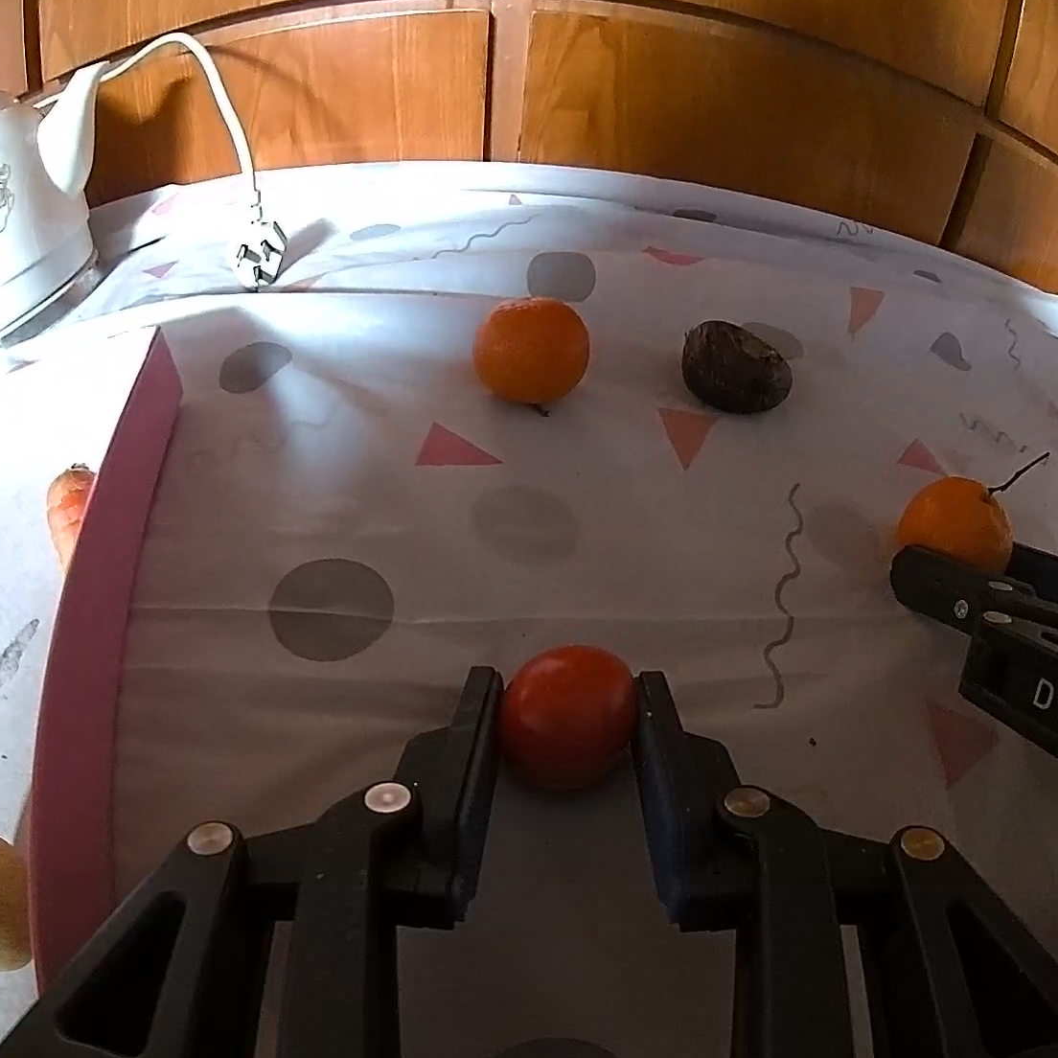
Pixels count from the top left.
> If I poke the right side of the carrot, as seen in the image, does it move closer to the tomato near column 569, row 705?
no
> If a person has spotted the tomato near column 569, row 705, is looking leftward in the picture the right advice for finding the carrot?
yes
